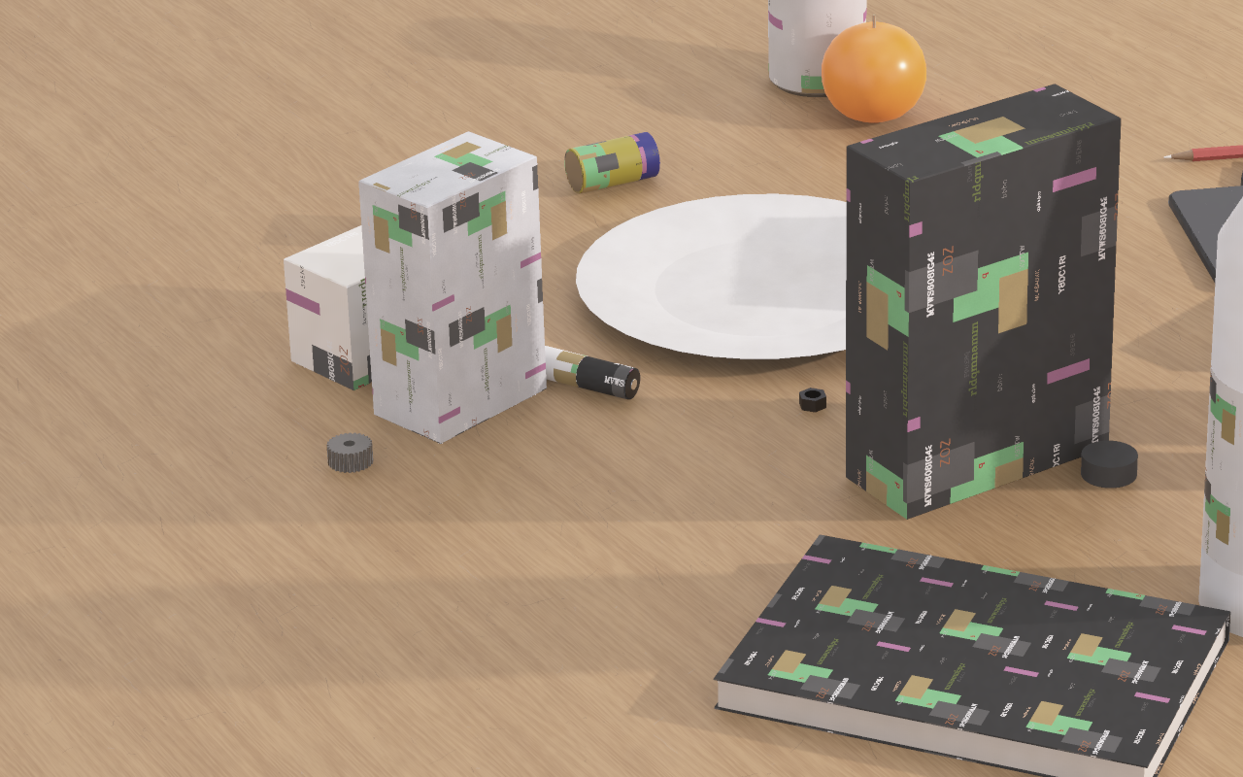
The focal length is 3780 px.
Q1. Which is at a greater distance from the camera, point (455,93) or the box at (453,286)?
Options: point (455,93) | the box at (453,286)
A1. point (455,93)

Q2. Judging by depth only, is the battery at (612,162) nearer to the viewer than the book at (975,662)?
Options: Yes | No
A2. No

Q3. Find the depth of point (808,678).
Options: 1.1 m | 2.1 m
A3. 2.1 m

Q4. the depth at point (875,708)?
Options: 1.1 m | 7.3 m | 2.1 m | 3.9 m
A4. 2.1 m

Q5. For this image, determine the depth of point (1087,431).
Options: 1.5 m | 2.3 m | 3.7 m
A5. 2.3 m

